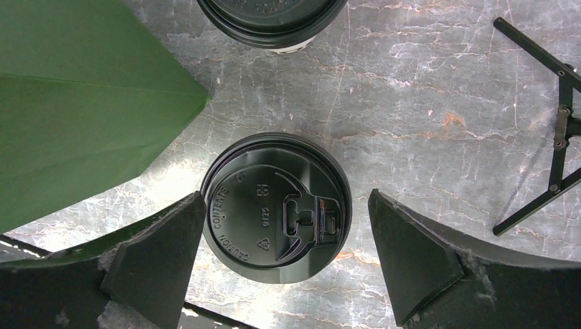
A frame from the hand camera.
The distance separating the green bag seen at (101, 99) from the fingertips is 3.7 inches.
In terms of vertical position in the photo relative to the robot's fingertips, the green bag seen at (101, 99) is further up.
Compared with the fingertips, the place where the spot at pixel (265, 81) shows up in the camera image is higher.
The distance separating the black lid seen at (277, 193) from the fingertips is 0.4 inches.
